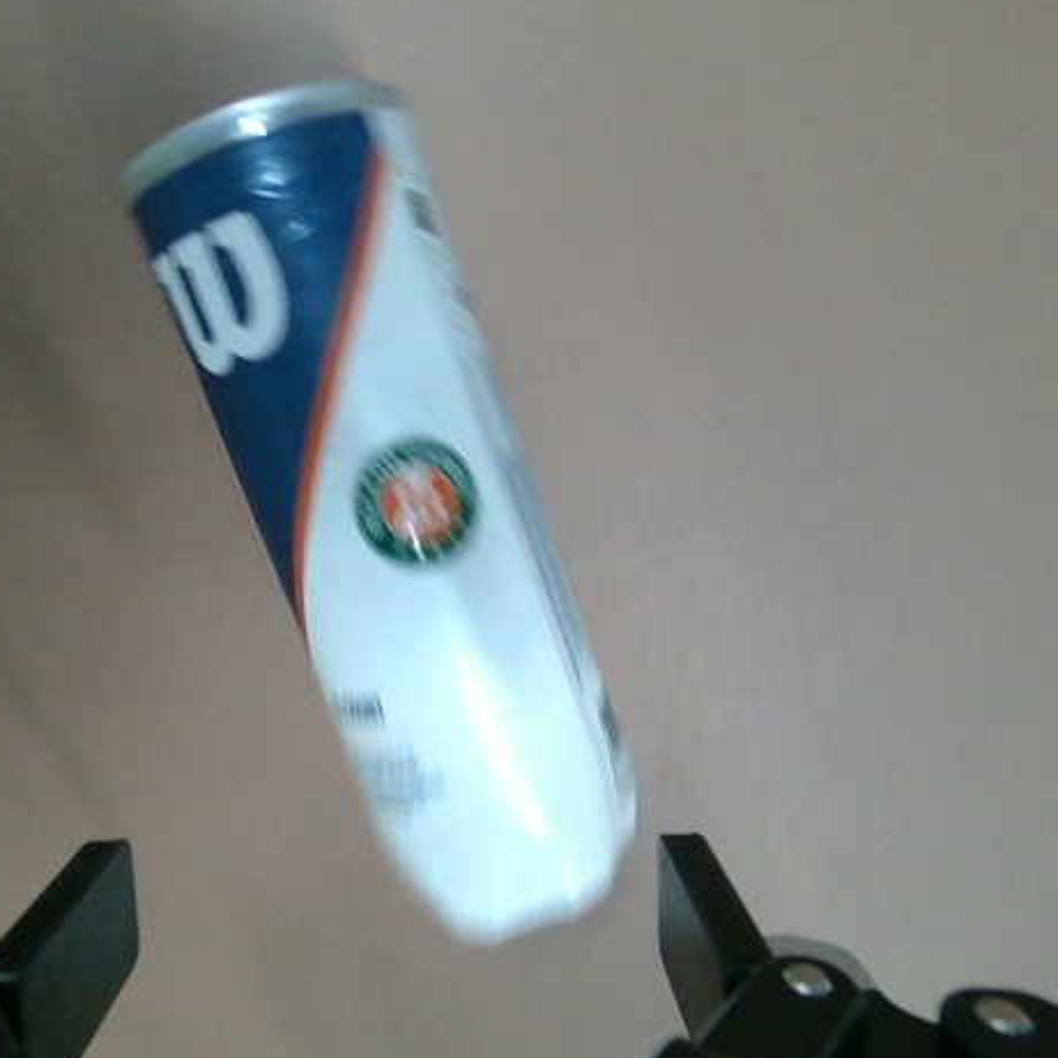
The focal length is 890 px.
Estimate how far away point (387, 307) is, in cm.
18.8
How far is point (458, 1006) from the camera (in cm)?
30.5
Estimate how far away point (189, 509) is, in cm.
27.5
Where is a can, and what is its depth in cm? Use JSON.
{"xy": [284, 210], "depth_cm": 18.2}
